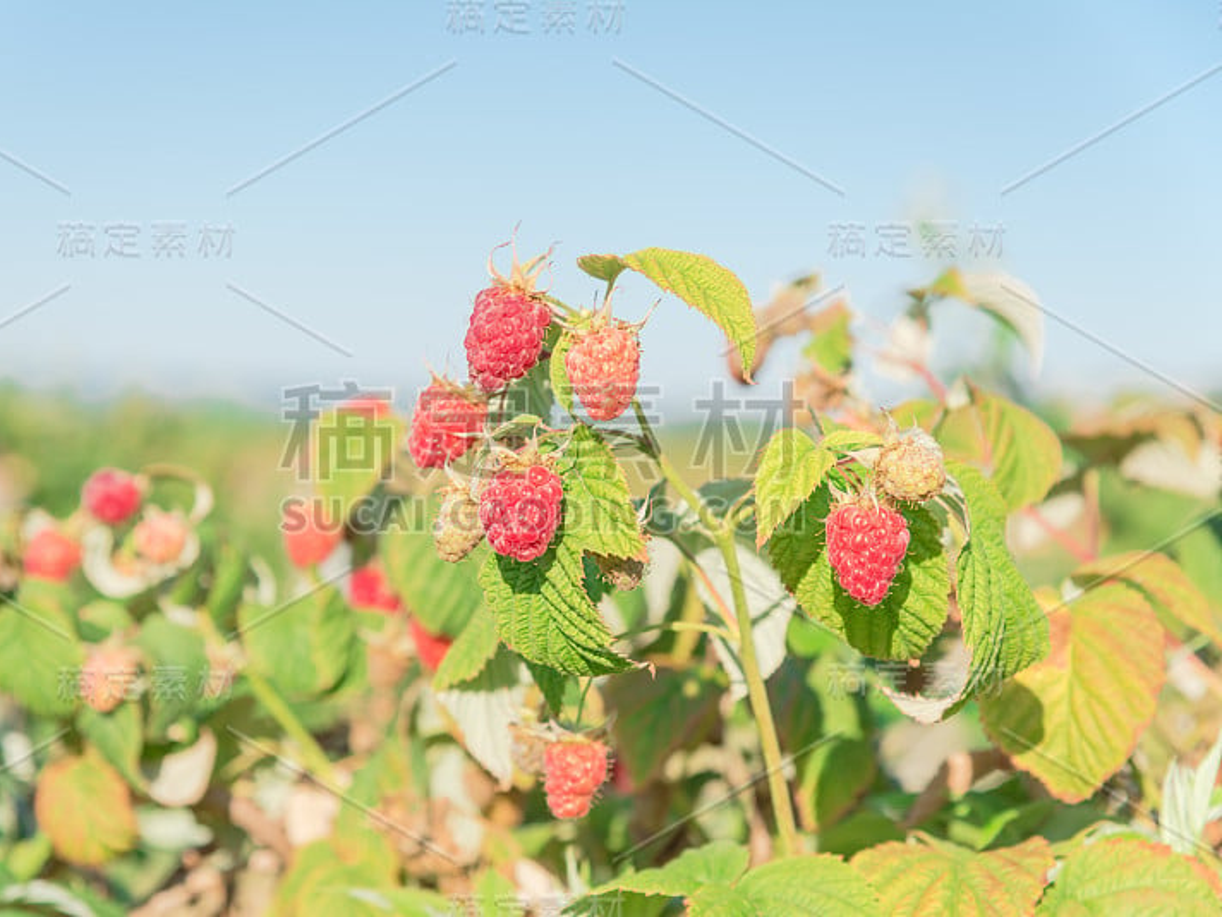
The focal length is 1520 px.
Check which of the ripe raspberry at [865, 546] and the green leaf at [1083, 692] is farther from the camera. Tell me briefly.
It would be the green leaf.

What distance separates the green leaf at [1083, 692] from the ripe raspberry at [865, 546]? Tell me briefly.
It's about 105 mm.

Quick check: width of the ripe raspberry at [865, 546]? Tell me briefly.
Approximately 15 mm.

